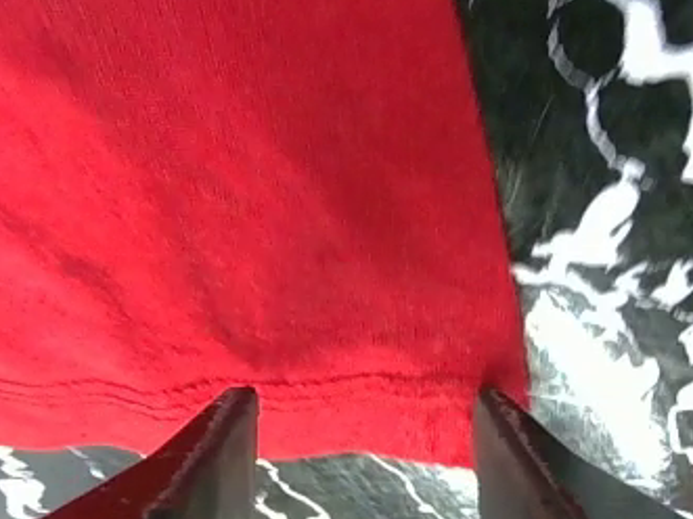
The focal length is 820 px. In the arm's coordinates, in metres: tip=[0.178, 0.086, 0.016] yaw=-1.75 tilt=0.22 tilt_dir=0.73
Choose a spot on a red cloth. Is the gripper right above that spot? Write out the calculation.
Red cloth: pixel (86, 132)
Going straight down, the gripper lands at: (369, 382)
Offset right in the picture ≈ -0.043 m
Offset up in the picture ≈ 0.050 m
Picture right, in the arm's axes = (cos(yaw), sin(yaw)) = (cos(-1.75), sin(-1.75)) = (-0.178, -0.984)
Picture up, in the arm's axes = (-sin(yaw), cos(yaw)) = (0.984, -0.178)
Move = offset right × picture right + offset up × picture up = -0.043 × (-0.178, -0.984) + 0.050 × (0.984, -0.178) = (0.057, 0.033) m
Target = tip + move = (0.178, 0.086) + (0.057, 0.033) = (0.235, 0.119) m
Distance to move = √(0.057² + 0.033²) = 0.066 m
Lined up (within 0.02 m)? 0.066 ≥ 0.02, so no
